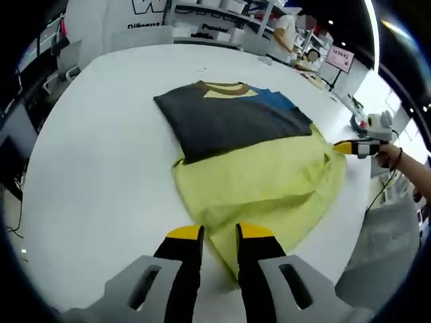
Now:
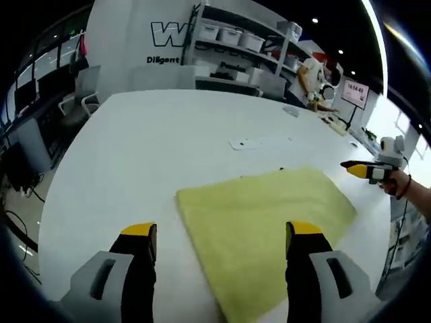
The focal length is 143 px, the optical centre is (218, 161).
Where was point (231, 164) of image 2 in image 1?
[194, 78]
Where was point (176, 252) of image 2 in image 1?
[142, 118]
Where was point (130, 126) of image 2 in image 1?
[116, 69]
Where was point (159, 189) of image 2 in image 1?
[136, 91]
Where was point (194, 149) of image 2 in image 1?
[166, 72]
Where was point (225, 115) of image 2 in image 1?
[197, 56]
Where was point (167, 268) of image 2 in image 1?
[132, 128]
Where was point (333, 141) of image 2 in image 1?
[306, 87]
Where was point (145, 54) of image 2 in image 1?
[126, 22]
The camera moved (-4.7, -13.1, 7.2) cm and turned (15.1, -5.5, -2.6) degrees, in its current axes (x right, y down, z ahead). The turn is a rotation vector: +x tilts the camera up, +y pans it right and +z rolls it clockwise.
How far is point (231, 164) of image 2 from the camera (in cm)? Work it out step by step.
Same point in image 1: (194, 78)
Lens distortion: too large to triangulate
Depth by eye ~ 30.0 cm
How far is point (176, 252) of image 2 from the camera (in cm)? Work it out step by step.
Same point in image 1: (142, 118)
Lens distortion: too large to triangulate
Depth by eye ~ 14.6 cm
